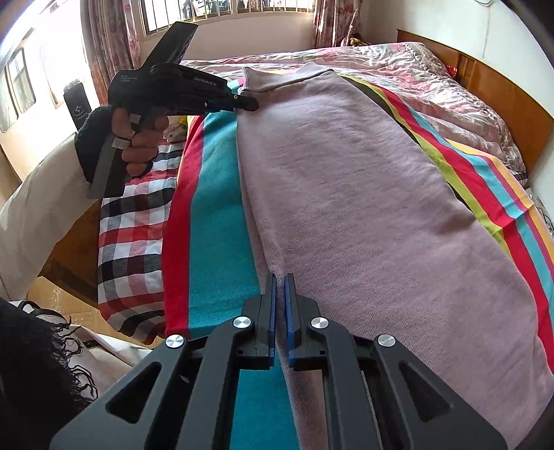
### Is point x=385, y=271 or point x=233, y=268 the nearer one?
Point x=385, y=271.

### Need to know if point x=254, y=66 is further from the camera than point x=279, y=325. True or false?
True.

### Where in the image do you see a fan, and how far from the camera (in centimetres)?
Not in this picture.

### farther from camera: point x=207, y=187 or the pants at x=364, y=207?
Point x=207, y=187.

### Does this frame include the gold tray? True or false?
False.

